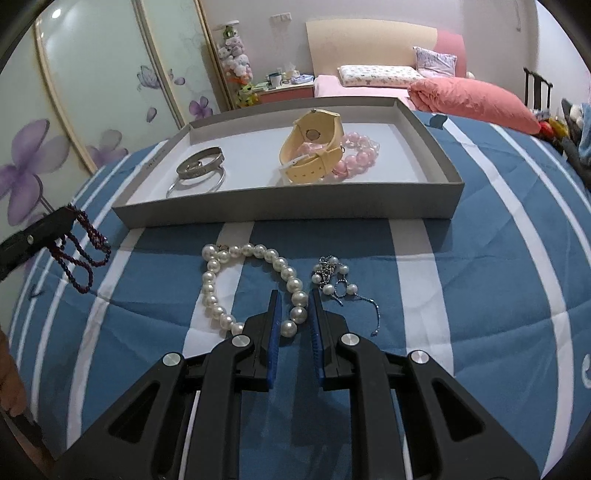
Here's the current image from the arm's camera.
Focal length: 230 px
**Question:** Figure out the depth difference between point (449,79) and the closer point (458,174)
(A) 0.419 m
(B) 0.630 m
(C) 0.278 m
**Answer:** (B) 0.630 m

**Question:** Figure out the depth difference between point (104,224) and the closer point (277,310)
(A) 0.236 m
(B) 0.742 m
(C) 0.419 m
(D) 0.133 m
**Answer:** (D) 0.133 m

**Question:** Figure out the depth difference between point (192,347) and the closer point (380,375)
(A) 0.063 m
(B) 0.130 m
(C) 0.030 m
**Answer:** (A) 0.063 m

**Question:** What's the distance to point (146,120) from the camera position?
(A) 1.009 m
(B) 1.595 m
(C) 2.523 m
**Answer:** (A) 1.009 m

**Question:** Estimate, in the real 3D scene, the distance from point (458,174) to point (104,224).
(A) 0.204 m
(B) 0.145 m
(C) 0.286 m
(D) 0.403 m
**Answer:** (D) 0.403 m

